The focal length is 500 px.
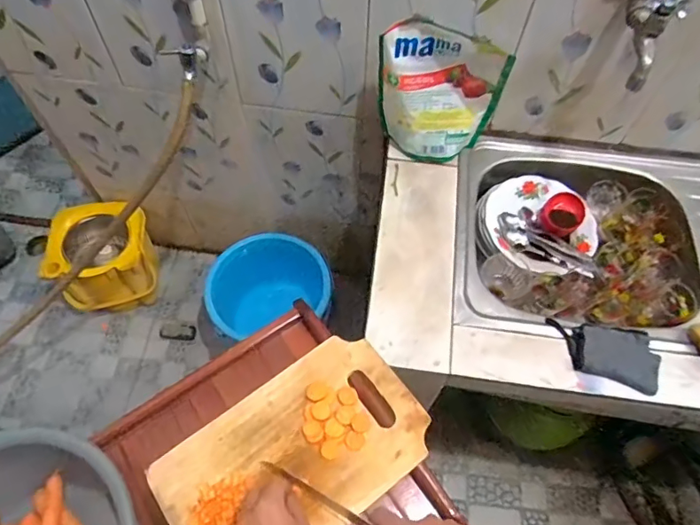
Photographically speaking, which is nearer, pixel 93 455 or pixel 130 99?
pixel 93 455

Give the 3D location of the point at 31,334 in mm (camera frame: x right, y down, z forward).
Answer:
(-911, 207, 1434)

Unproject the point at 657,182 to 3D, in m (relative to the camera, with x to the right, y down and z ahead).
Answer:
(0.566, -0.148, 0.936)

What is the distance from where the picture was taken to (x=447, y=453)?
133.0cm

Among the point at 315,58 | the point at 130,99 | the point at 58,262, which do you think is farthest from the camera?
the point at 58,262

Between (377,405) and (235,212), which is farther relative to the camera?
(235,212)

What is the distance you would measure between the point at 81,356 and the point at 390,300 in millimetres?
1061

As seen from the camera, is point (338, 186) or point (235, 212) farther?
point (235, 212)

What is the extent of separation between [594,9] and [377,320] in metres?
0.556

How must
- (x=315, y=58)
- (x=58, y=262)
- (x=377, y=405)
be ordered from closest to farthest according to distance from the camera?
(x=377, y=405), (x=315, y=58), (x=58, y=262)

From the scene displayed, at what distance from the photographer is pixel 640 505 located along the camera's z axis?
129.2 centimetres

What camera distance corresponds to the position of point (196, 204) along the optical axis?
55.07 inches

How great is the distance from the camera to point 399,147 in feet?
3.073

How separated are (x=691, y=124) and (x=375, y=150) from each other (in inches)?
22.66

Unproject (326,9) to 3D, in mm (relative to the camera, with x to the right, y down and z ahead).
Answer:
(-37, -402, 808)

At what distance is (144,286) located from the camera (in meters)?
1.404

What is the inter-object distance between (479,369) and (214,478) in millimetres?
406

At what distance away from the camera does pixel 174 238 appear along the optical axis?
1527 millimetres

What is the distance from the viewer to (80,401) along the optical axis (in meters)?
1.382

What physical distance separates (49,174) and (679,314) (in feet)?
6.346

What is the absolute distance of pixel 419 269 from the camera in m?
0.824

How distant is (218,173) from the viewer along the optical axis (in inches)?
48.40

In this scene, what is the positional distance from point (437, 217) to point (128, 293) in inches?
36.88
